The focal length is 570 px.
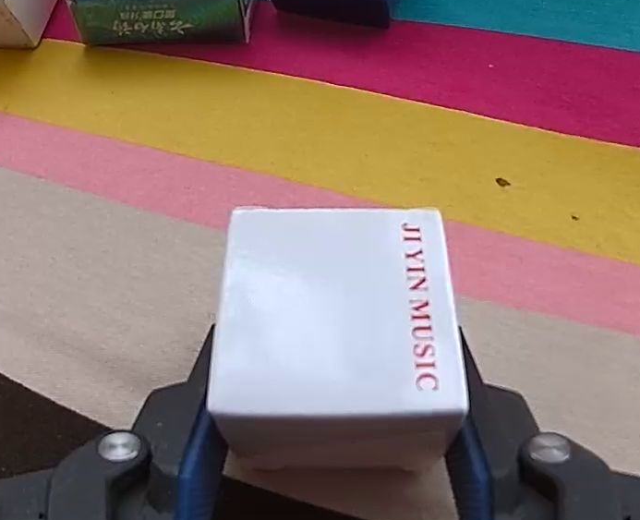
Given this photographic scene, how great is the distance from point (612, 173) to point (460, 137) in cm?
4.9

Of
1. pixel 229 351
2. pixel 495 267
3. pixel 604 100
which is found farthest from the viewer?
pixel 604 100

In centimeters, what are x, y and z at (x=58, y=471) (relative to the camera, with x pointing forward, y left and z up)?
(7.3, 3.8, -3.2)

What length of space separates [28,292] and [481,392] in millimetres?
116

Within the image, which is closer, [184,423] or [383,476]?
[184,423]

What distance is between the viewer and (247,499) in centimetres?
11.1

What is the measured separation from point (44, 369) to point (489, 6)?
191 mm

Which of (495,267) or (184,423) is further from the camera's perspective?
(495,267)

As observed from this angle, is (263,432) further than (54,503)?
Yes

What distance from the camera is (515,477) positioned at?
0.249 ft

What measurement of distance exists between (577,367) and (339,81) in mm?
117

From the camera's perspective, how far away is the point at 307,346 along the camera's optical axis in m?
0.09

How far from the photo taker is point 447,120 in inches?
6.72

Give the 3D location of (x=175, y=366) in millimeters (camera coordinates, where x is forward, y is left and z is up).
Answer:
(128, 34, -25)

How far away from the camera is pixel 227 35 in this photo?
192mm

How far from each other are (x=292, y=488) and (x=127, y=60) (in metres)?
0.16

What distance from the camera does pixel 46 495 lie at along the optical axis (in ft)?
0.24

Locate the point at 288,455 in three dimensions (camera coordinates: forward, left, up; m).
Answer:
(0.100, 0.006, -0.036)

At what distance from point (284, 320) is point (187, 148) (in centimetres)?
9.5

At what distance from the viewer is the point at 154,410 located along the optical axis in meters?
0.09

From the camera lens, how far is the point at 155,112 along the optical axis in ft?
0.58

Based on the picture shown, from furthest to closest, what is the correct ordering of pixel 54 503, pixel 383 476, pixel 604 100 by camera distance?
pixel 604 100
pixel 383 476
pixel 54 503

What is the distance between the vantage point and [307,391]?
84 millimetres
